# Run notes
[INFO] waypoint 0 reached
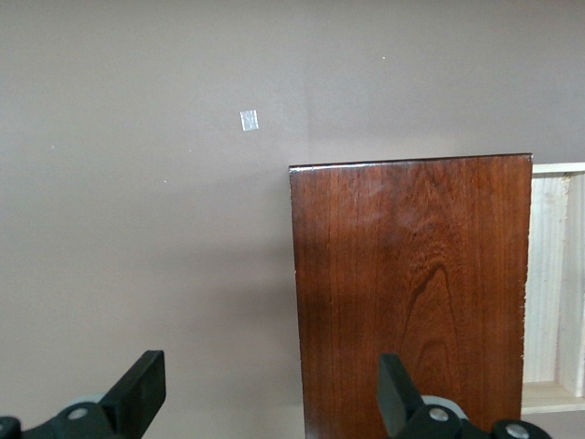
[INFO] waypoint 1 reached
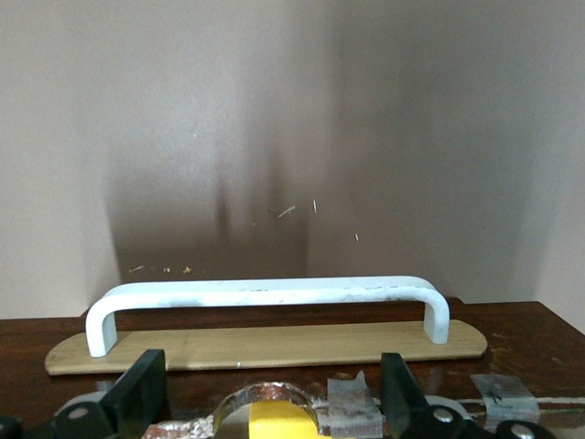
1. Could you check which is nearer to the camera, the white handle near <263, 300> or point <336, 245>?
The white handle near <263, 300>.
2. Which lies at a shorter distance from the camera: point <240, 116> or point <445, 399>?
Point <445, 399>.
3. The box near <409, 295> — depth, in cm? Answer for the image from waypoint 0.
39.3 centimeters.
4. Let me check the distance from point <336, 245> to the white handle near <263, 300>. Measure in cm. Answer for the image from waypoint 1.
15.5 centimeters.
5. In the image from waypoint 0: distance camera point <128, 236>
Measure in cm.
59.4 centimeters.
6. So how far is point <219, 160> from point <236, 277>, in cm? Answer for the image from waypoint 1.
10.6 centimeters.
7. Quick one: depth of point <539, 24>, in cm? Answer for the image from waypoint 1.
26.8 centimeters.
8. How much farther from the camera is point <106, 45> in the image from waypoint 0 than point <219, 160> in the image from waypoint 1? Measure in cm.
26.1 centimeters.
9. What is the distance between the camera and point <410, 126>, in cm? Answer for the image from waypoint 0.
57.2 centimeters.
